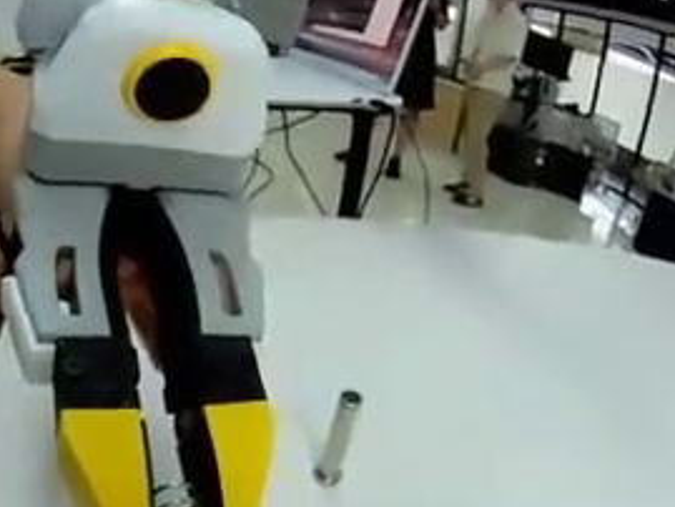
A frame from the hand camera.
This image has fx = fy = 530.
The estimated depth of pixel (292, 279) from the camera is 19.3 inches.
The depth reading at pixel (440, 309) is 19.7 inches.
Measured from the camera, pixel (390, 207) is 127.7 inches away.
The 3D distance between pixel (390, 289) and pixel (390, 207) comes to 108.7 inches.
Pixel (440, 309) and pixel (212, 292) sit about 14.3 inches from each other.
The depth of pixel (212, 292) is 6.5 inches.
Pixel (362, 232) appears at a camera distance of 25.4 inches.
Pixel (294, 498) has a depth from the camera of 10.2 inches.
